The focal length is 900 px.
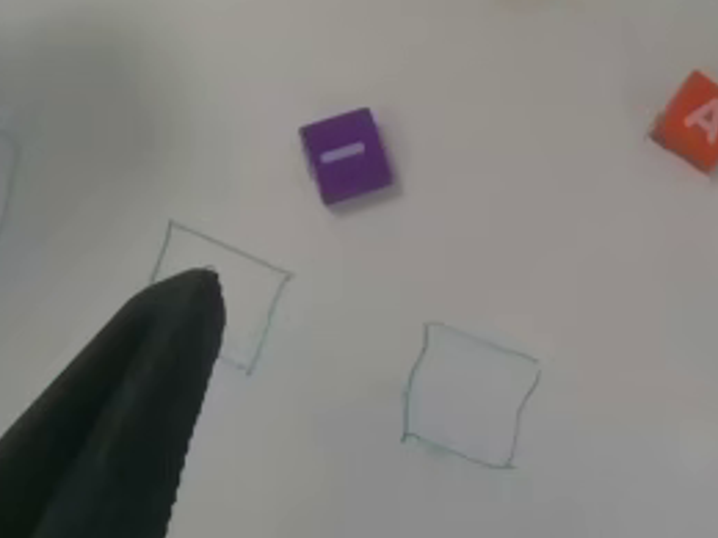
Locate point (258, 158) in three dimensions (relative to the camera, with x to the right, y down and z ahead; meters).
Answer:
(-0.039, -0.044, 0.380)

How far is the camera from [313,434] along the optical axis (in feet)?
1.189

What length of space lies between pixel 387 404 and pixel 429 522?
0.167 feet

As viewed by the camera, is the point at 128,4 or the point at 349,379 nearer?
the point at 349,379

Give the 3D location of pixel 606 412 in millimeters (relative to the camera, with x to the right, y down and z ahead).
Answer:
(103, 60, 361)

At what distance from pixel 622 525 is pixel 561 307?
0.094 m

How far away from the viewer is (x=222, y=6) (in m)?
0.390

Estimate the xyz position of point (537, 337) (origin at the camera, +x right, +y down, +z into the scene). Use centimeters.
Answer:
(7.5, 2.9, 36.6)

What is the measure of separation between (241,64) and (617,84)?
0.158m

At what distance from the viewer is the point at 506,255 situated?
37.2cm

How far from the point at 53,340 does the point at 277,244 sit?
95 millimetres

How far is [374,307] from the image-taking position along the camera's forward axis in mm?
370

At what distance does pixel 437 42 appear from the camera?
0.386m

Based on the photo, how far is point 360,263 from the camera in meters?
0.373

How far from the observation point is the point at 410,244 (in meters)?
0.373

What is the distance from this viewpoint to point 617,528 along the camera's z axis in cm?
35.3

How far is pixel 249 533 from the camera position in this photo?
357 millimetres

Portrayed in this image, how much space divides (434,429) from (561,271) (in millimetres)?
84

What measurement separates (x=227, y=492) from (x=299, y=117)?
6.10 inches
